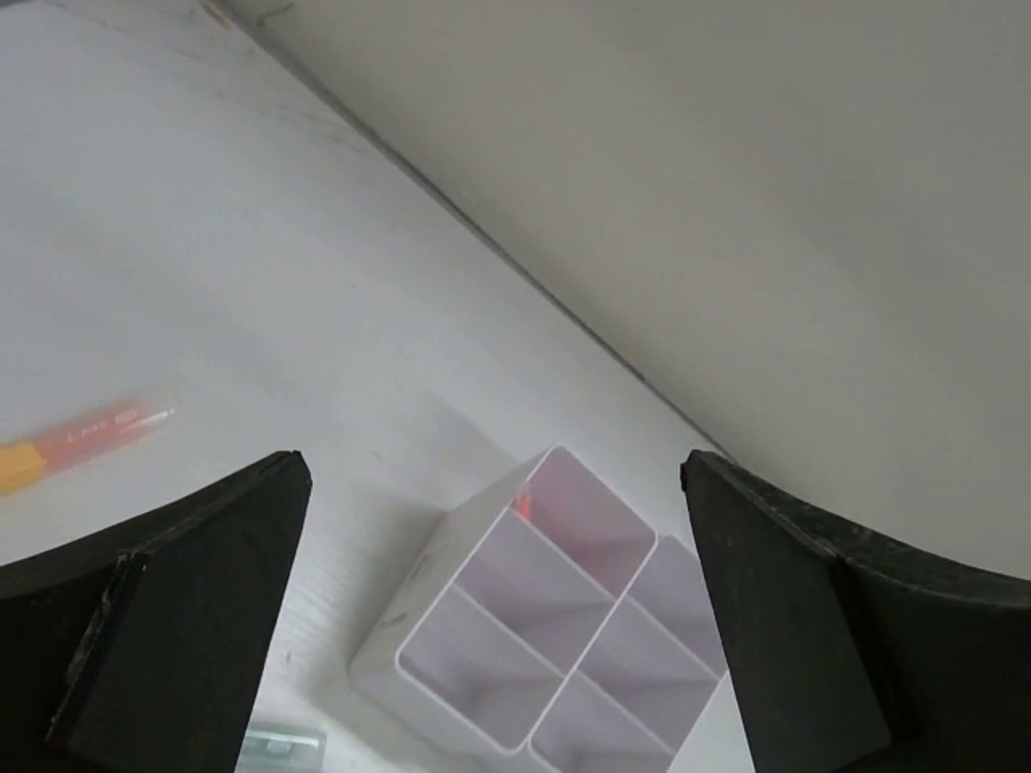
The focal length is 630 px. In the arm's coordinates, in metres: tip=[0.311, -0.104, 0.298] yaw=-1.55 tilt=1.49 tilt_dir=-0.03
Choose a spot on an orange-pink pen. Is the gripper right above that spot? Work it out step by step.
Orange-pink pen: at (116, 425)
Where the gripper would land: (204, 659)
Error right in the picture ~ -0.081 m
Error up in the picture ~ 0.115 m
Picture right, in the arm's axes = (cos(yaw), sin(yaw)) = (cos(-1.55), sin(-1.55)) = (0.021, -1.000)
Picture up, in the arm's axes = (-sin(yaw), cos(yaw)) = (1.000, 0.021)
Move = error right * picture right + error up * picture up = -0.081 * (0.021, -1.000) + 0.115 * (1.000, 0.021) = (0.113, 0.083) m
New position = tip + move = (0.311, -0.104) + (0.113, 0.083) = (0.424, -0.021) m
Length of the move = sqrt(0.113**2 + 0.083**2) = 0.140 m
Lined up (within 0.02 m)? 0.140 >= 0.02, so no
